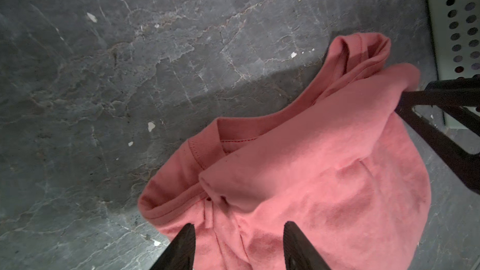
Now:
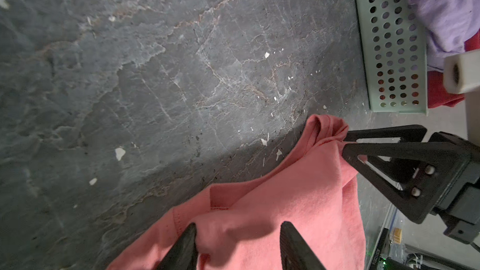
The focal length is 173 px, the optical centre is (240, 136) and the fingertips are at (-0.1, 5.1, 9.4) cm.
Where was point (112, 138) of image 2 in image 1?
[147, 114]
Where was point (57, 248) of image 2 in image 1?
[103, 185]
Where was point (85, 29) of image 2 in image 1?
[138, 34]
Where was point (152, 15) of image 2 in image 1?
[187, 22]
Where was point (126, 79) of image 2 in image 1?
[162, 70]
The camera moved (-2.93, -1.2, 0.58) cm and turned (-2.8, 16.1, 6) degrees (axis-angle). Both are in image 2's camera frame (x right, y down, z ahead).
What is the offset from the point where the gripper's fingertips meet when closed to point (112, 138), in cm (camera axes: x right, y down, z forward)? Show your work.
Same point in image 1: (147, 114)
Lens distortion: small
Without the rotation = (147, 114) rotated by (2.8, -16.1, -6) degrees = (67, 114)
Disparity in x = 67 − 112 = -45 px
Pixels from centre = 67 − 240 = -173 px
Depth = (focal length × move right − pixels from centre × move ahead) / disparity = (173 × (-2.93) − (-173) × 0.58) / (-45) = (-506.89 − (-100.34)) / (-45) = -406.55 / (-45) = 9.0 cm
Right of the camera = (x − centre x) × depth / focal length = (112 − 240) × 9.0 / 173 = -6.7 cm
Down from the camera = (y − centre y) × depth / focal length = (138 − 136) × 9.0 / 173 = 0.1 cm
From the fingertips = (right, down, depth) − fingertips = (-6.7, 0.1, 9.0) − (-0.1, 5.1, 9.4) = (-6.6, -5.0, -0.4) cm
If I closed now, would that point be between the fingertips? no
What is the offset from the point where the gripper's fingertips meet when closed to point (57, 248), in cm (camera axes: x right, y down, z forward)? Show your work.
Same point in image 1: (103, 185)
Lens distortion: small
Without the rotation = (103, 185) rotated by (2.8, -16.1, -6) degrees = (11, 212)
Disparity in x = 11 − 57 = -46 px
Pixels from centre = 11 − 240 = -229 px
Depth = (focal length × move right − pixels from centre × move ahead) / disparity = (173 × (-2.93) − (-229) × 0.58) / (-46) = (-506.89 − (-132.82)) / (-46) = -374.07 / (-46) = 8.1 cm
Right of the camera ≈ -8.6 cm
Down from the camera ≈ 4.9 cm
From the fingertips = (right, down, depth) − fingertips = (-8.6, 4.9, 8.1) − (-0.1, 5.1, 9.4) = (-8.5, -0.2, -1.3) cm
If I closed now, would that point be between the fingertips? no
